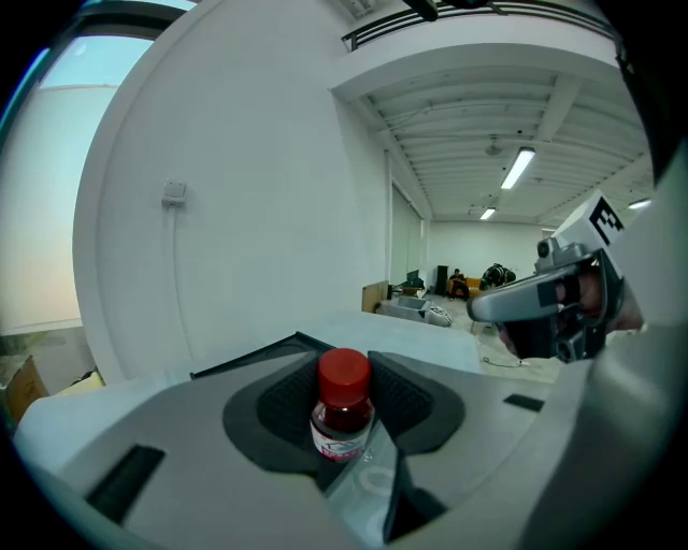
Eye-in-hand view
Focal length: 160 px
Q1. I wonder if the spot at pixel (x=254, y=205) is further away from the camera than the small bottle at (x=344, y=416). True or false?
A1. True.

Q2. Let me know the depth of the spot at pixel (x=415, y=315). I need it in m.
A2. 1.425 m.

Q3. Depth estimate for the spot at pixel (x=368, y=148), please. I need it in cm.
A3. 138.5 cm.

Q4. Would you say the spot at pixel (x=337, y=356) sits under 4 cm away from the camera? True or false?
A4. False.

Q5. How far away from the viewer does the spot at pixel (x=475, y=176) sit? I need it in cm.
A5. 212.8 cm.

